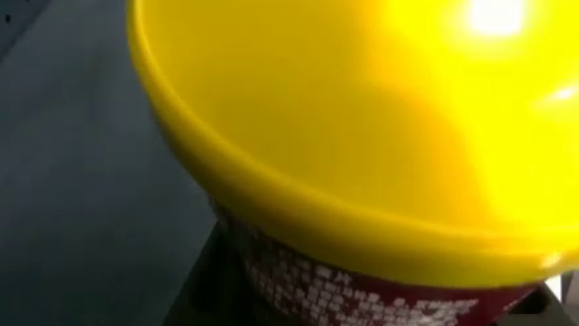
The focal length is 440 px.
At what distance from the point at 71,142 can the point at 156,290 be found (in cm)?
12.0

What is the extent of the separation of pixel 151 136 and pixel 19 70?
0.379ft

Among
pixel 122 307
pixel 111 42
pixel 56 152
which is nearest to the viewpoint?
pixel 122 307

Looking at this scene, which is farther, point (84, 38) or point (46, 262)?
point (84, 38)

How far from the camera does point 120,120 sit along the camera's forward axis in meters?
0.304

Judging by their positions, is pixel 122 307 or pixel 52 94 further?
pixel 52 94

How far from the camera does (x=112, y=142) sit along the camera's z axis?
0.293 m

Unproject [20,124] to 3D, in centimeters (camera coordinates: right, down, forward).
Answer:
(-17.4, -2.4, 29.9)

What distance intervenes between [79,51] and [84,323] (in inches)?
8.19

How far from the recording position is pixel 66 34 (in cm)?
35.3

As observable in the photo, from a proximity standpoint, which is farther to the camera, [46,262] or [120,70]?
[120,70]

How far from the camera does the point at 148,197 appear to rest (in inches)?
10.61

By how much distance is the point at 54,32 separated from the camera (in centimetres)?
35.4

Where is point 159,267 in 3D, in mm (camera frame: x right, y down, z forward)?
(-71, 58, 243)

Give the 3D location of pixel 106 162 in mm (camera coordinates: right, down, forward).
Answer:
(-114, 0, 284)

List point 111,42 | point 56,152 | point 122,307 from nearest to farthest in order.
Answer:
1. point 122,307
2. point 56,152
3. point 111,42

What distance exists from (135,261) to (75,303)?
36 millimetres

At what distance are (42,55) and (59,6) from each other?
0.058 metres

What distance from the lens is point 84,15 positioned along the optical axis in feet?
1.204

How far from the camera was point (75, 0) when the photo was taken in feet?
1.239

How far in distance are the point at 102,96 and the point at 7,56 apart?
81mm

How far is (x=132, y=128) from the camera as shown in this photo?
30.0 cm

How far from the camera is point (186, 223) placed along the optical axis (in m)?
0.259
